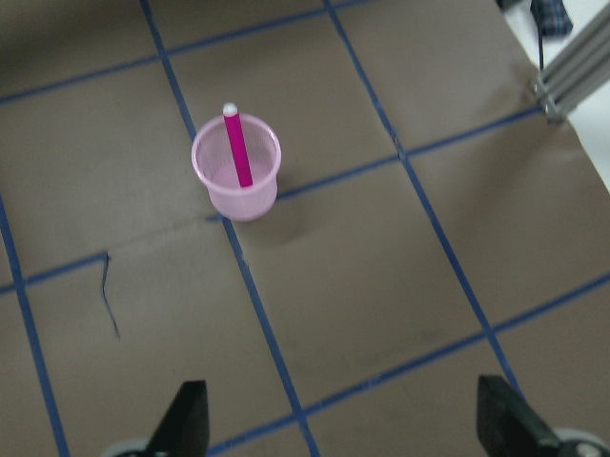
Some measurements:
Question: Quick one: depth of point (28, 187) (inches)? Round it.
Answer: Point (28, 187) sits about 21 in away.

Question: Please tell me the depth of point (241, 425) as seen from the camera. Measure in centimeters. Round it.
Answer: It's 47 cm away.

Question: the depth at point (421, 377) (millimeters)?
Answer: That's 498 mm.

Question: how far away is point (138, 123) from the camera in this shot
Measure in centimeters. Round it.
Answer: Looks like 56 cm.

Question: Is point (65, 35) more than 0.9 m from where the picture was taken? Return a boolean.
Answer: false

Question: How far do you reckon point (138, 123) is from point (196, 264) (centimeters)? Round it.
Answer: About 20 cm, straight-line.

